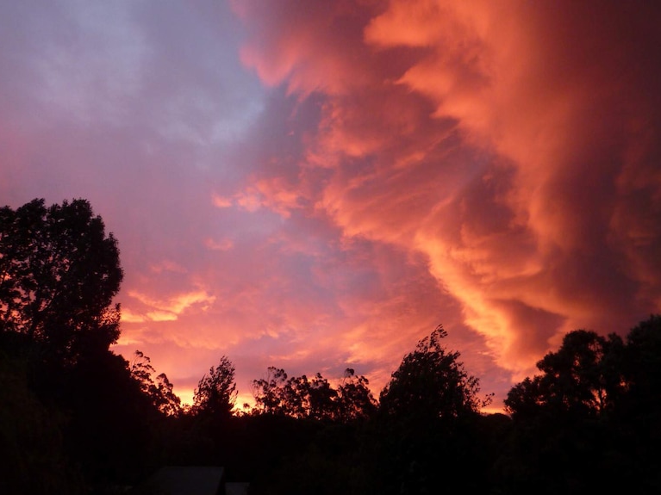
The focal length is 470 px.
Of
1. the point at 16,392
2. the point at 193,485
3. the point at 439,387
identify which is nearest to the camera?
the point at 16,392

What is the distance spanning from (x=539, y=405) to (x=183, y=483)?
36429mm

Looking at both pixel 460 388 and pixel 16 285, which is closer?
pixel 460 388

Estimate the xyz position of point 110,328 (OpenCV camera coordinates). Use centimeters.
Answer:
(-2221, 821, 4836)

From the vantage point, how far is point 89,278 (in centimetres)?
4678

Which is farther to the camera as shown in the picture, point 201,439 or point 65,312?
point 201,439

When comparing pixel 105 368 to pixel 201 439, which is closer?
pixel 105 368

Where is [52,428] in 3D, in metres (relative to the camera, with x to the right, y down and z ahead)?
(-10.93, 7.12, 18.86)

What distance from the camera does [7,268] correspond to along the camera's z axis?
43.0 metres

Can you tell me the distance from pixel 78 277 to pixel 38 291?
3.61m

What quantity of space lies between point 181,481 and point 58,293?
74.5ft

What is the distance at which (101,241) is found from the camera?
48835mm

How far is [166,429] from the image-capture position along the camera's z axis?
73376mm

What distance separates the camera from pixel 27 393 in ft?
59.7

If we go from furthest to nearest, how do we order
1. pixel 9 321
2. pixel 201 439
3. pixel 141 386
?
1. pixel 201 439
2. pixel 141 386
3. pixel 9 321

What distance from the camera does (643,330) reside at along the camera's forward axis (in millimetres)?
37208

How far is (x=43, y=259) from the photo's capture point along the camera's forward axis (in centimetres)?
4524

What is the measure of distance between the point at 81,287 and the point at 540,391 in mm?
45141

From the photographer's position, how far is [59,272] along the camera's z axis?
4566 cm

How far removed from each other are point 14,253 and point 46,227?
396cm

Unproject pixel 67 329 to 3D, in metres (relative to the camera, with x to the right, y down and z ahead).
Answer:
(-24.30, 7.59, 44.36)

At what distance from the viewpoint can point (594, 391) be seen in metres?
41.4

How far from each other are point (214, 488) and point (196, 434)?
29990 millimetres
